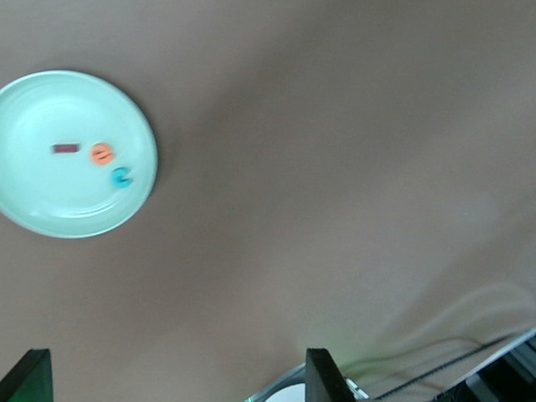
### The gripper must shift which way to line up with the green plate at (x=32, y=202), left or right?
Left

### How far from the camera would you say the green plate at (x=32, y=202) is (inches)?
20.1 inches

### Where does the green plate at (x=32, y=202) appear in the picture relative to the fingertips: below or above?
Above

